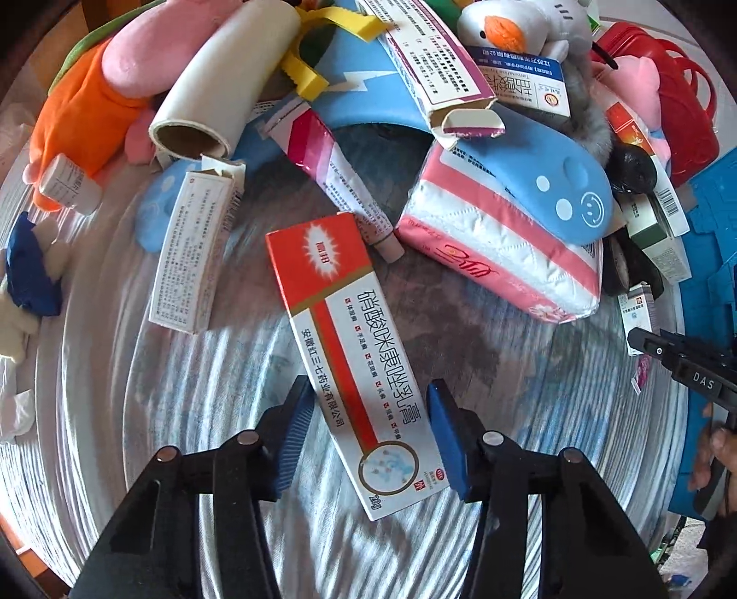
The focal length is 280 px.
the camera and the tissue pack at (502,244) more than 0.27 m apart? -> No
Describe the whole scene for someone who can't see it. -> A gripper with two black and blue jaws is at a red and white medicine box on a silvery, striped fabric surface. Around it are more small boxes, a tube of ointment, a tissue pack, a cardboard tube and several soft toys. On the right, a hand is partly visible near a blue plastic container and a black tool.
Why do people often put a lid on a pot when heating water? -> A lid traps heat and steam, so the water boils sooner and uses less energy.
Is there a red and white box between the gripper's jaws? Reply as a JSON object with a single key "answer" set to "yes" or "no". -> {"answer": "yes"}
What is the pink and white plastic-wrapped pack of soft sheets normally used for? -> It holds tissues for wiping hands, faces or small spills.
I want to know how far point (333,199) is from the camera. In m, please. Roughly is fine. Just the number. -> 0.12
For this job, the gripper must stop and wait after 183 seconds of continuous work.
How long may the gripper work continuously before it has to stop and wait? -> 183 seconds
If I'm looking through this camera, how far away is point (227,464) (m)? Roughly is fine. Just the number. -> 0.06
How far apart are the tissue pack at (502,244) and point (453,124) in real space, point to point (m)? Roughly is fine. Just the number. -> 0.05
